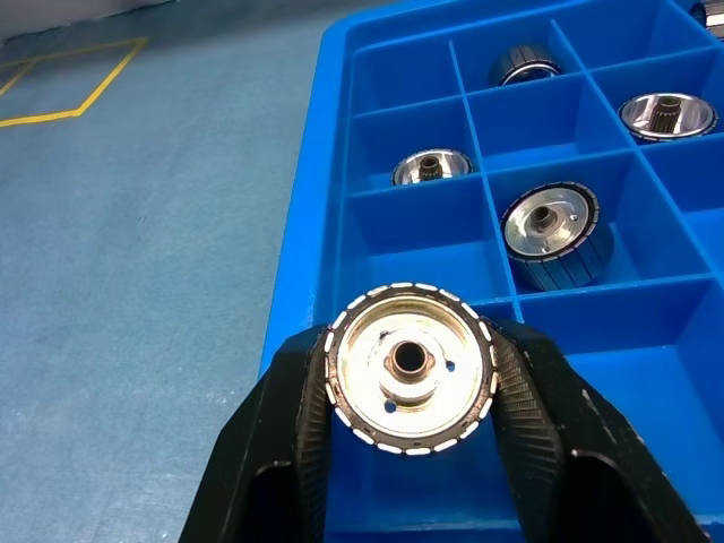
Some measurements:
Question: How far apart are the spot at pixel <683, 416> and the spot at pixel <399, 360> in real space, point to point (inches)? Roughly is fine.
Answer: 4in

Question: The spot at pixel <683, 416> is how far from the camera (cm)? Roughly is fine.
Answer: 13cm

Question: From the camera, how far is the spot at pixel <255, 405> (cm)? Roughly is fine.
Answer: 7cm

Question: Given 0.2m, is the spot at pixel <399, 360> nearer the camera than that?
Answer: yes

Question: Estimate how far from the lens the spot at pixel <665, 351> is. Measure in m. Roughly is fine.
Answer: 0.14m

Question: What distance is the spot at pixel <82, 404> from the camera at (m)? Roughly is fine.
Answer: 0.21m

